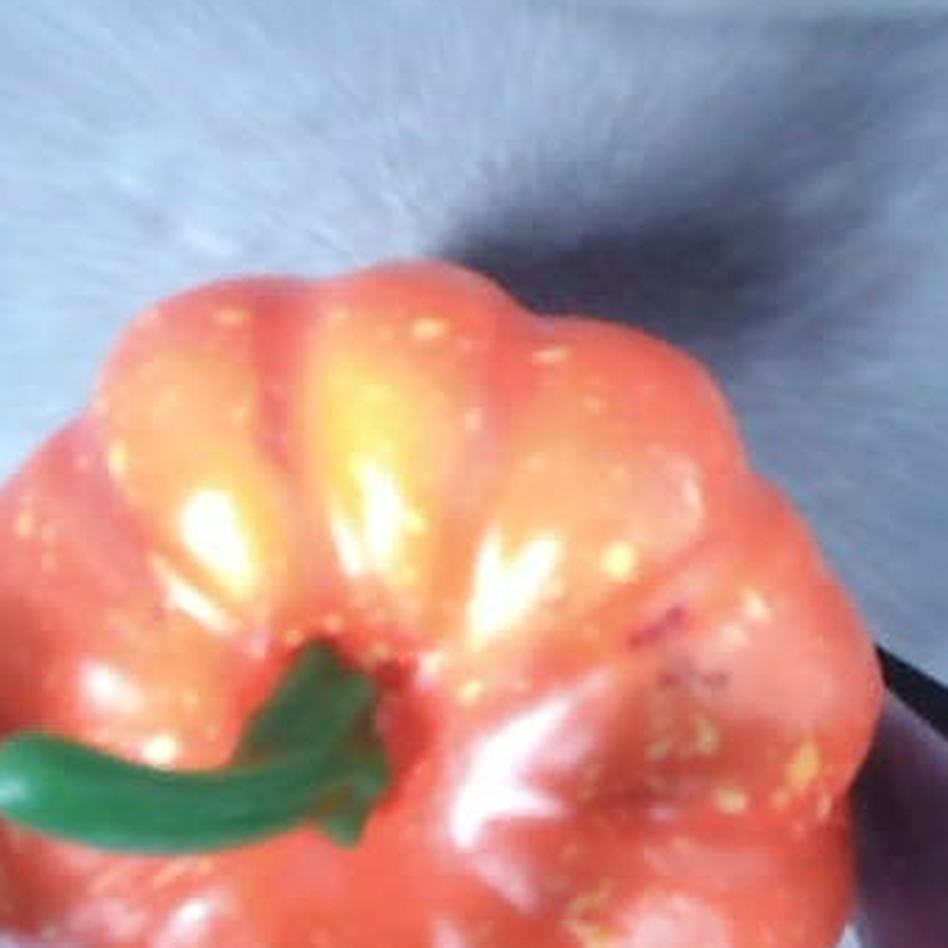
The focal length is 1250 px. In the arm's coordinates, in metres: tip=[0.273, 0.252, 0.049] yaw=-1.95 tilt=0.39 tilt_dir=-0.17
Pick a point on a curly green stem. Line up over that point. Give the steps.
Curly green stem: pixel (196, 779)
Where the gripper would land: (397, 645)
Gap right in the picture ≈ -0.007 m
Gap up in the picture ≈ 0.002 m
Picture right, in the arm's axes = (cos(yaw), sin(yaw)) = (cos(-1.95), sin(-1.95)) = (-0.370, -0.929)
Picture up, in the arm's axes = (-sin(yaw), cos(yaw)) = (0.929, -0.370)
Move = gap right × picture right + gap up × picture up = -0.007 × (-0.370, -0.929) + 0.002 × (0.929, -0.370) = (0.004, 0.006) m
Goal = tip + move = (0.273, 0.252) + (0.004, 0.006) = (0.277, 0.258) m
Distance to move = √(0.004² + 0.006²) = 0.007 m
Already lined up (within 0.02 m)? 0.007 < 0.02, so yes
